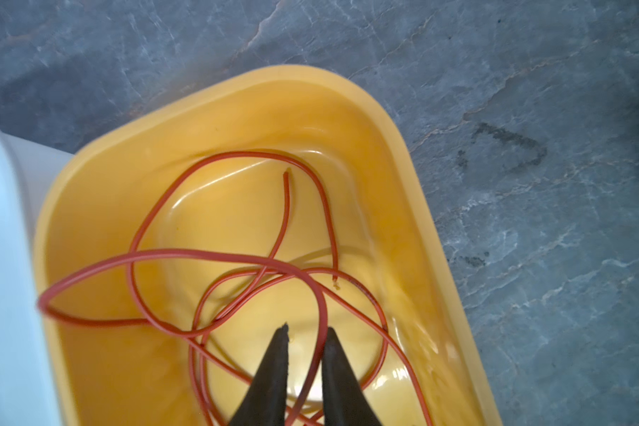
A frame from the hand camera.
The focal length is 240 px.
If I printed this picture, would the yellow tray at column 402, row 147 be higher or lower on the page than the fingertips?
higher
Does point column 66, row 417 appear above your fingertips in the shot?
no
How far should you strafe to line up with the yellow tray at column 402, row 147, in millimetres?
right by 36 millimetres
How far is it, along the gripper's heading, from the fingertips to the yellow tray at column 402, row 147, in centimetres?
about 2.3 centimetres
